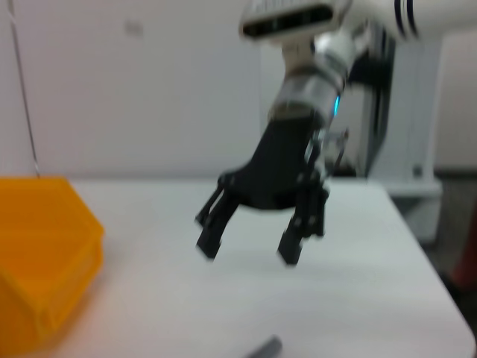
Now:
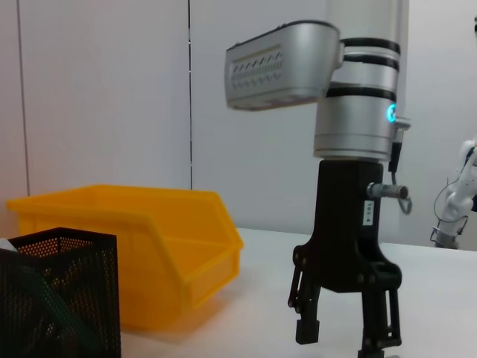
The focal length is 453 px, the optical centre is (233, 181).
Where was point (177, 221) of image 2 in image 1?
[17, 212]
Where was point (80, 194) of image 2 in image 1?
out of view
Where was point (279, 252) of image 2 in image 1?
[145, 207]
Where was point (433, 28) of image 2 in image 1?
out of view
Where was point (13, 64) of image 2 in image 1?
out of view
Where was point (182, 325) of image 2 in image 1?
[45, 340]
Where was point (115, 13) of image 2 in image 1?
out of view
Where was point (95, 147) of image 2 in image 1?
out of view
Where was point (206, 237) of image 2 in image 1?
[58, 227]
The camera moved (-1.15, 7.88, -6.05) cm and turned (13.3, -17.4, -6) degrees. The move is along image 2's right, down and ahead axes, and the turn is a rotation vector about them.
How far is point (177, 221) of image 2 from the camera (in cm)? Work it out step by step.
Same point in image 1: (17, 212)
Lens distortion: small
Without the rotation = (17, 212) rotated by (-13.3, 17.4, 6) degrees = (157, 299)
Shift in y = 299 - 221 = 78 px
Pixels from centre = 299 - 181 = 118 px
Depth = (focal length * move down - pixels from centre * move ahead) / shift = (453 * 7.88 - 118 * (-6.05)) / 78 = (3569.64 - (-713.9)) / 78 = 4283.54 / 78 = 54.9 cm
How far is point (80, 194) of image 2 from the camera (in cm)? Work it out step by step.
Same point in image 1: out of view, so can't triangulate
Depth by eye ≈ 57.6 cm
